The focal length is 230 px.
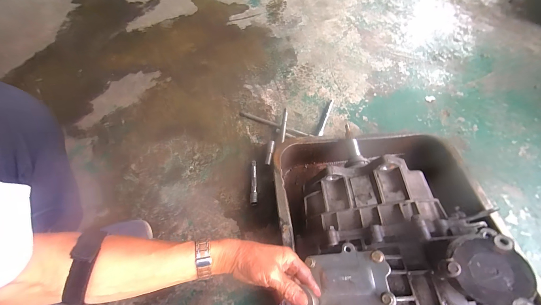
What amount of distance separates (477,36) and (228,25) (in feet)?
3.51

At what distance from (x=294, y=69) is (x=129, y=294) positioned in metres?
0.81

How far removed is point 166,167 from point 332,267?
501 millimetres

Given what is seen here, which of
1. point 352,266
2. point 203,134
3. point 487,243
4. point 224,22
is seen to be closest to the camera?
point 487,243

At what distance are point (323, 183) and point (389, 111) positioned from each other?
45.4 cm

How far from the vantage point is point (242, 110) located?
0.76m

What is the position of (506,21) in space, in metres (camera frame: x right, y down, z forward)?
(1.051, -0.581, 1.030)

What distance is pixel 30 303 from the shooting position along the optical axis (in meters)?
0.24

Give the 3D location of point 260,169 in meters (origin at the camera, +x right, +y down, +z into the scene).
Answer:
(-0.029, 0.047, 0.631)

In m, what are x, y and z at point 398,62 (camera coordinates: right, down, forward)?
(0.489, -0.345, 0.888)

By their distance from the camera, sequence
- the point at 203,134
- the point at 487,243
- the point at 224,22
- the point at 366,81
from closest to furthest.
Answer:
the point at 487,243, the point at 203,134, the point at 366,81, the point at 224,22

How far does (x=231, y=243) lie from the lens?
32.7 cm

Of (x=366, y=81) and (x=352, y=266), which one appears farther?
(x=366, y=81)

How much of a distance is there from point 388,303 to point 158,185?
0.56m

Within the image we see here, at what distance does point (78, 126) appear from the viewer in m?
0.72

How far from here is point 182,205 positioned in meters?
0.59

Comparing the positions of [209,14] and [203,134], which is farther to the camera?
[209,14]

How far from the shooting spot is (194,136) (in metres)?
0.71

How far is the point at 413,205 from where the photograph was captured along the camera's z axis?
387 millimetres

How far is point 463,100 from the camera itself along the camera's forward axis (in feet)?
2.55

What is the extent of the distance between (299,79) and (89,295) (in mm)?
791

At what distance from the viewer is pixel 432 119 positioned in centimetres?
73.6

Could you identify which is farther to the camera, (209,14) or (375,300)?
(209,14)
